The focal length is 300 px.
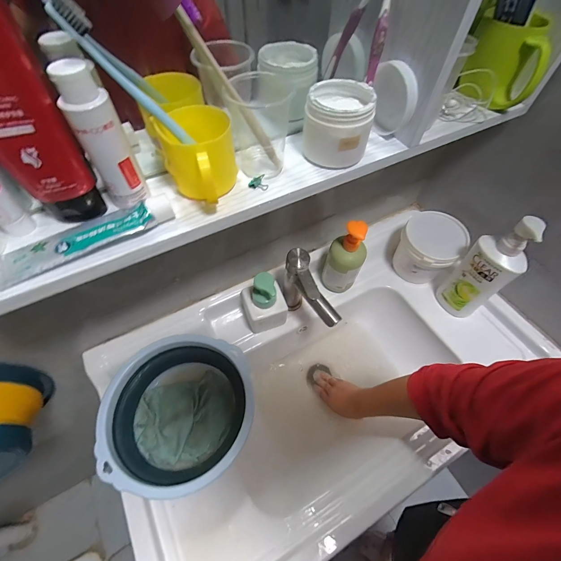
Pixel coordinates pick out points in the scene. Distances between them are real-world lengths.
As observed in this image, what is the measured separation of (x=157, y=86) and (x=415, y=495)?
668 millimetres

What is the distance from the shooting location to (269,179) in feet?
1.147

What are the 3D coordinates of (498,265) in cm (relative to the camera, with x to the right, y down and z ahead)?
(37.5, -2.6, 51.2)

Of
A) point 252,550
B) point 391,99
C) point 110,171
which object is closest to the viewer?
point 110,171

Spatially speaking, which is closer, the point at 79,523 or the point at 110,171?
the point at 110,171

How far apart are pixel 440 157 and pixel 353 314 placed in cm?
38.2

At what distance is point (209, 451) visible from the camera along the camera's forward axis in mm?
496

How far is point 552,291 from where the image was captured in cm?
55.8

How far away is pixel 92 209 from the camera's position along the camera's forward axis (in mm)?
310

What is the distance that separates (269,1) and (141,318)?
0.994 meters

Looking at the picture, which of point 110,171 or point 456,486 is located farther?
point 456,486

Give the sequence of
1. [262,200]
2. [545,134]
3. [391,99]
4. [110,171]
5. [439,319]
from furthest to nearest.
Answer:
1. [439,319]
2. [545,134]
3. [391,99]
4. [262,200]
5. [110,171]

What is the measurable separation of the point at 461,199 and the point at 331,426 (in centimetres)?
58.9

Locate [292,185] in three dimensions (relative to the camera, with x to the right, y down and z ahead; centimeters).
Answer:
(1.4, -11.1, 34.8)

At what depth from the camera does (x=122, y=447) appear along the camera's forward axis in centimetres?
44.4

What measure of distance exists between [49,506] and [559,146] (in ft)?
6.012

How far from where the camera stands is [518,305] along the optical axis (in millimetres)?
605

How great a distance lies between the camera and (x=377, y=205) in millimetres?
738

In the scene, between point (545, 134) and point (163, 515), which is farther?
point (545, 134)

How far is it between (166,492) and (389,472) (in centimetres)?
34.9

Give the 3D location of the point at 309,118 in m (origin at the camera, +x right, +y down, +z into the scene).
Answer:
(0.032, -0.178, 0.326)

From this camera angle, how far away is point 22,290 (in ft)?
0.860

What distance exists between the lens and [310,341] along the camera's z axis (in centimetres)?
73.6
